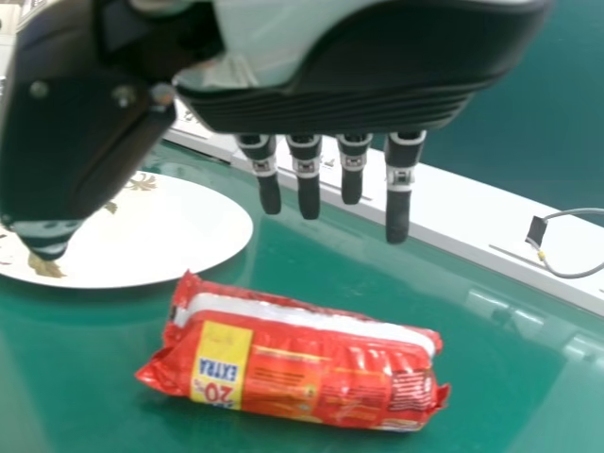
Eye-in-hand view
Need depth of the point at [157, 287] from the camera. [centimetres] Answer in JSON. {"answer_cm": 24.1}
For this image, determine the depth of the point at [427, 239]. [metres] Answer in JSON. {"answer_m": 0.469}
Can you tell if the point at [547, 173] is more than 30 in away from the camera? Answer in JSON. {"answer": false}
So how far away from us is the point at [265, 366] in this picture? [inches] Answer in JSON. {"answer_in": 5.7}
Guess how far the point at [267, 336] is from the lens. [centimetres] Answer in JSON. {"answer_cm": 15.2}
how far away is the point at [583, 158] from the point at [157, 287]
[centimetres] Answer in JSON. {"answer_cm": 52.4}
